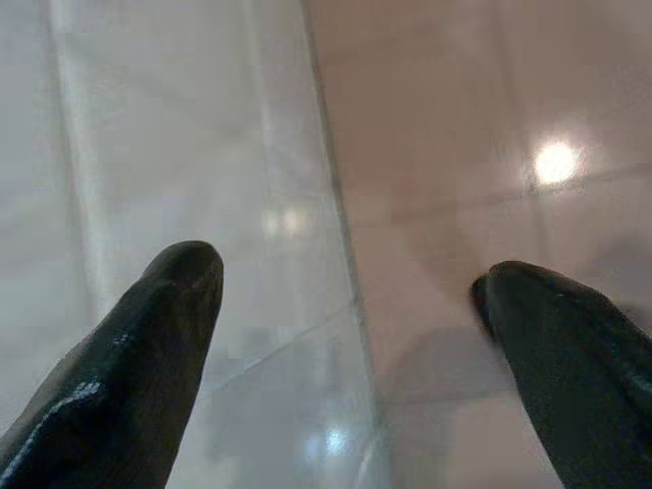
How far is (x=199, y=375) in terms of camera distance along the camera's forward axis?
0.088 m

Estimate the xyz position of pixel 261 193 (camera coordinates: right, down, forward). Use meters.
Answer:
(-0.066, -0.047, 0.396)

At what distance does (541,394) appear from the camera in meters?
0.080

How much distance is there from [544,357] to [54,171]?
0.705ft

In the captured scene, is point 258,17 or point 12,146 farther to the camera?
point 258,17

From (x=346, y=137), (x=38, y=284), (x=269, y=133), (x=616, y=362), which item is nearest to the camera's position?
(x=616, y=362)

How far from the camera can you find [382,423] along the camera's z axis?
0.669 m

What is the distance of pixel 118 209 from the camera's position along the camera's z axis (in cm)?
22.5

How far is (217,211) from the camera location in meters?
0.319

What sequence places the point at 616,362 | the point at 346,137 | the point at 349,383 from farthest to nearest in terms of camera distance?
the point at 346,137 > the point at 349,383 > the point at 616,362

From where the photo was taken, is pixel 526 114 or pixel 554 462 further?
pixel 526 114

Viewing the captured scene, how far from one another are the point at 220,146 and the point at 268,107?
0.431ft

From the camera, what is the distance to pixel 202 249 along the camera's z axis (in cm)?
9.5

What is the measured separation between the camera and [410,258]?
0.660 m

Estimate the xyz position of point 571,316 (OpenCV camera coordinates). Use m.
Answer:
(0.042, 0.013, 0.071)

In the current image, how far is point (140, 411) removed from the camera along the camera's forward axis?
6.2 cm

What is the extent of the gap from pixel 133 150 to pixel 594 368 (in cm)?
25.2

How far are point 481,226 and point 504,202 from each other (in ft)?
0.164

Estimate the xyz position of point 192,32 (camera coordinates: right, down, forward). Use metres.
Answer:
(-0.113, -0.172, 0.335)

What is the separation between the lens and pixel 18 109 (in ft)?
0.608

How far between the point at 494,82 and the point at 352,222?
1.012ft

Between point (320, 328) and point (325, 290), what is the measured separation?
0.056 m

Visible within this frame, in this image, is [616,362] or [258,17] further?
[258,17]
